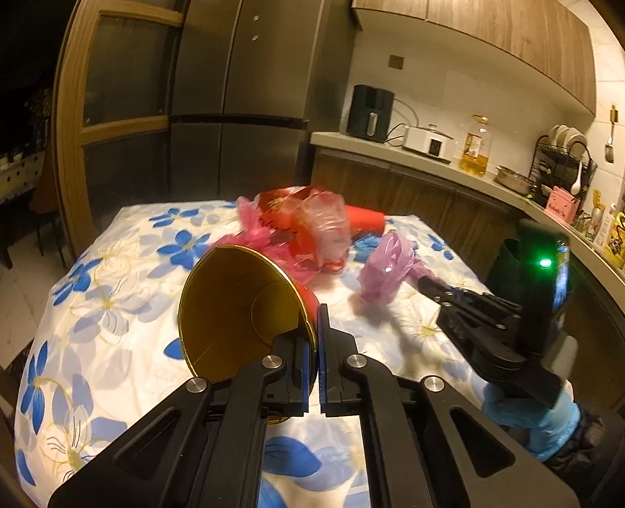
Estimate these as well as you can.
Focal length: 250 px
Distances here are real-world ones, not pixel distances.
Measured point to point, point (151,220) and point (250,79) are 721 mm apart.
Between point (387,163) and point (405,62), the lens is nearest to point (387,163).
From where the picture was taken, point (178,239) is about 353 mm away.
